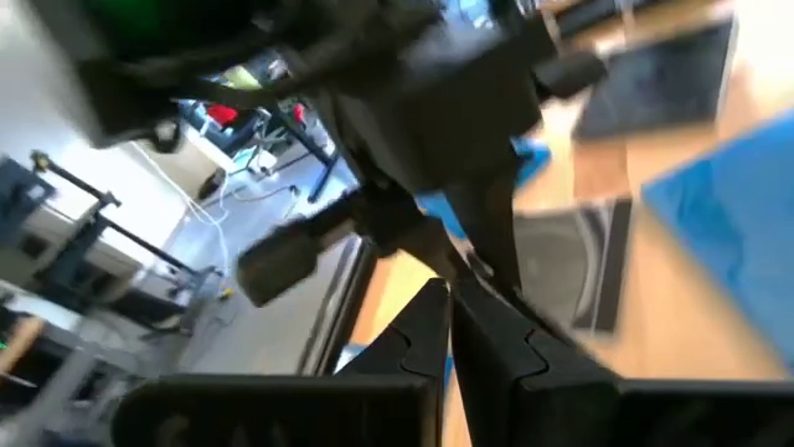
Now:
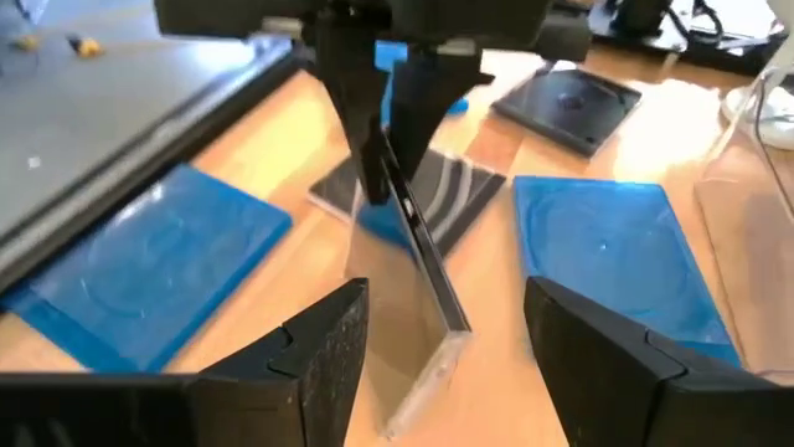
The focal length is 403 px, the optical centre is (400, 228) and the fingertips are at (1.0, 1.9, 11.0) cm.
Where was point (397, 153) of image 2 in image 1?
[489, 261]
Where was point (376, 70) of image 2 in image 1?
[427, 215]
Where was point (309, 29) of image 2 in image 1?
[358, 221]
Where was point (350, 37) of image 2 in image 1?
[391, 207]
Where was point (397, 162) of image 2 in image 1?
[492, 269]
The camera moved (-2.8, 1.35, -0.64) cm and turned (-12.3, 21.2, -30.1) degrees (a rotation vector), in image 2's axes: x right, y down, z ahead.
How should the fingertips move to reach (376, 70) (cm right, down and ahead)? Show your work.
In image 1: (427, 215)
Lens distortion: small
With the camera's turn undone = (427, 215) rotated by (12.3, -21.2, 30.1) degrees = (306, 103)
Disparity in x = 306 - 376 = -70 px
Pixels from centre = 306 - 400 = -94 px
Depth = (focal length * move right - pixels from centre * move ahead) / disparity = (403 * (-2.8) - (-94) * (-0.64)) / (-70) = (-1128.4 - 60.16) / (-70) = -1188.56 / (-70) = 17.0 cm
Right of the camera = (x - centre x) * depth / focal length = (376 - 400) * 17.0 / 403 = -1.0 cm
Down from the camera = (y - centre y) * depth / focal length = (70 - 228) * 17.0 / 403 = -6.7 cm
From the fingertips = (right, down, depth) - fingertips = (-1.0, -6.7, 17.0) - (1.0, 1.9, 11.0) = (-2.0, -8.6, 6.0) cm
Between the fingers? no
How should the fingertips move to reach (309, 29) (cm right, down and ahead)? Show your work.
In image 1: (358, 221)
Lens distortion: small
With the camera's turn undone = (358, 221) rotated by (12.3, -21.2, 30.1) degrees = (232, 64)
Disparity in x = 232 - 309 = -77 px
Pixels from centre = 232 - 400 = -168 px
Depth = (focal length * move right - pixels from centre * move ahead) / disparity = (403 * (-2.8) - (-168) * (-0.64)) / (-77) = (-1128.4 - 107.52) / (-77) = -1235.92 / (-77) = 16.1 cm
Right of the camera = (x - centre x) * depth / focal length = (309 - 400) * 16.1 / 403 = -3.6 cm
Down from the camera = (y - centre y) * depth / focal length = (29 - 228) * 16.1 / 403 = -8.0 cm
From the fingertips = (right, down, depth) - fingertips = (-3.6, -8.0, 16.1) - (1.0, 1.9, 11.0) = (-4.6, -9.9, 5.1) cm
Between the fingers? no
